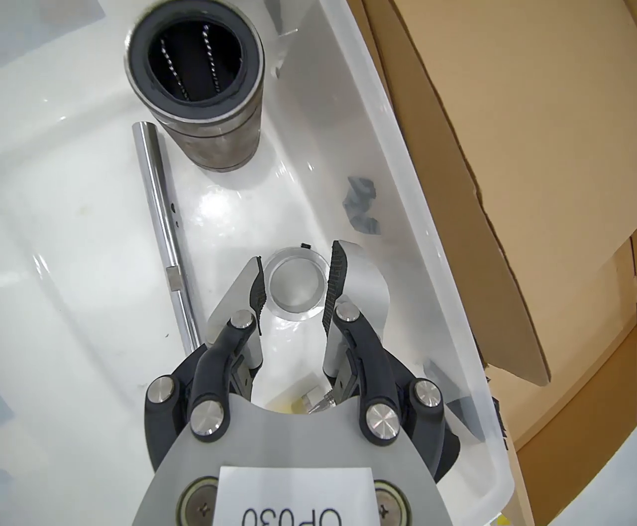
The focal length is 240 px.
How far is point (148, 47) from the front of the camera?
8.4cm

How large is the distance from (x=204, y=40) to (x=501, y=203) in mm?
168

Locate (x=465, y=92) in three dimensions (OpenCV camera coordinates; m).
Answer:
(0.091, -0.092, 0.122)

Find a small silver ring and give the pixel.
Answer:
[293, 286]

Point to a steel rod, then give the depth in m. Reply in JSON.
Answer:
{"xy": [161, 219], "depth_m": 0.150}

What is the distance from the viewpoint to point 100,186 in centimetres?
14.6

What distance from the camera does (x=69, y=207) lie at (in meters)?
0.144

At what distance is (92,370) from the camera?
0.512 ft

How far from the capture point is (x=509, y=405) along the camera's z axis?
22.5 cm

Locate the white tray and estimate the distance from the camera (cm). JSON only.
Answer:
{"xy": [398, 199], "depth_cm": 8.4}

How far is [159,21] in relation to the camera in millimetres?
82

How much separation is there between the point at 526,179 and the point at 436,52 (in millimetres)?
89

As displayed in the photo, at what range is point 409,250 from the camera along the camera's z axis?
3.65 inches

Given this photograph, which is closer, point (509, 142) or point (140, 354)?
point (509, 142)

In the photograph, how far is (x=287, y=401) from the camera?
0.182 m

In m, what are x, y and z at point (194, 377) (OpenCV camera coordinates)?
(-0.031, 0.033, 0.069)

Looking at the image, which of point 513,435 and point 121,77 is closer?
point 121,77

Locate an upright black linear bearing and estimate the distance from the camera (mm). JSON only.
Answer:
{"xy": [200, 90], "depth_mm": 113}

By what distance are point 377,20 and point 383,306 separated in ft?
0.327

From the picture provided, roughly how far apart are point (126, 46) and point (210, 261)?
113 millimetres

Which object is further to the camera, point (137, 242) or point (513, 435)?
point (513, 435)
